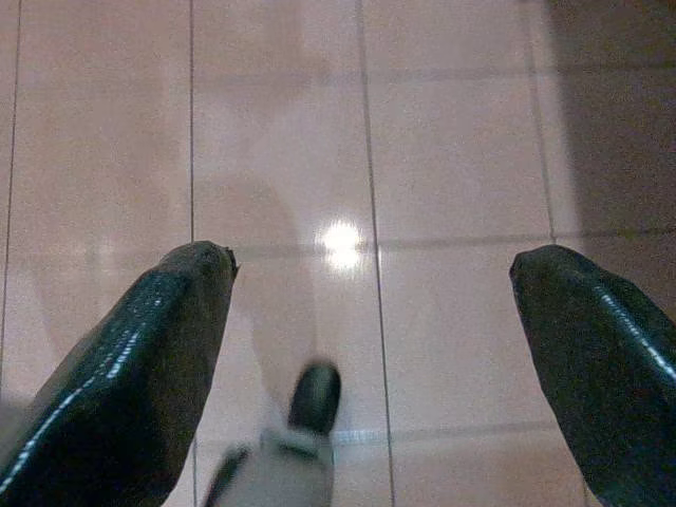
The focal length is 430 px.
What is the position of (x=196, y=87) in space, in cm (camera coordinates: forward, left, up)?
(72.8, 24.4, 27.4)

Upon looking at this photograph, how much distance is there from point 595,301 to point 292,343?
0.606 meters

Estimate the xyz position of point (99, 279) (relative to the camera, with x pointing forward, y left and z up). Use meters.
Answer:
(0.661, 0.372, -0.049)

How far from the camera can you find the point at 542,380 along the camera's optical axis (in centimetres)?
9.0

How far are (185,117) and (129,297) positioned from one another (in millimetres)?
723

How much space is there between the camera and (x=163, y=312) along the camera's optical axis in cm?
6.6

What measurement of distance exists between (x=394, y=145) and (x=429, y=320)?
0.952 feet

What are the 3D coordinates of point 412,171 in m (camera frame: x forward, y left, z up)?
(0.704, -0.118, 0.125)

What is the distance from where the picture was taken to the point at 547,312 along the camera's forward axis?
0.283 feet

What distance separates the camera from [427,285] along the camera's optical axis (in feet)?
2.199

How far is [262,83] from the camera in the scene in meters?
0.730

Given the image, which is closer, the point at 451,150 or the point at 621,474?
the point at 621,474

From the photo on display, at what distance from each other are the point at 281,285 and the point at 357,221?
0.515 ft

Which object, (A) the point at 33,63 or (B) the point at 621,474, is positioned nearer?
(B) the point at 621,474

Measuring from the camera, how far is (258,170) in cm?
69.9

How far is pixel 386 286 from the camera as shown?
669mm

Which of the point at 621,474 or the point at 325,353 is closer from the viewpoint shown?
the point at 621,474

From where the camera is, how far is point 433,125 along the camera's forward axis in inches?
28.36

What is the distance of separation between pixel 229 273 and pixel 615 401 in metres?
0.077

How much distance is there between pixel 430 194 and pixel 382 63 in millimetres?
247

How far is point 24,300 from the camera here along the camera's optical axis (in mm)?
653
